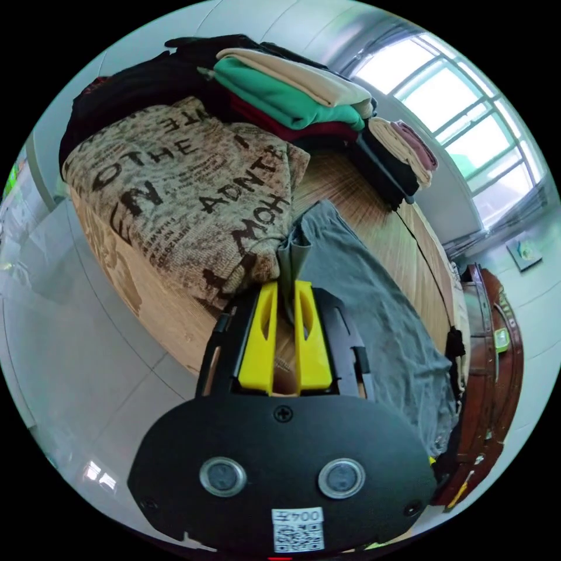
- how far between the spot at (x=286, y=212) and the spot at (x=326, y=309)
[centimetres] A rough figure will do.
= 15
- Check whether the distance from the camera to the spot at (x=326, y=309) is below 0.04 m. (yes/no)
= no
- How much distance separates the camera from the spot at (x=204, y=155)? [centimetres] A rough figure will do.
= 16
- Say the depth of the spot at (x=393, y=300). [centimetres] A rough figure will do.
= 31
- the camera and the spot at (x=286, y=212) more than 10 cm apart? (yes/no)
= yes
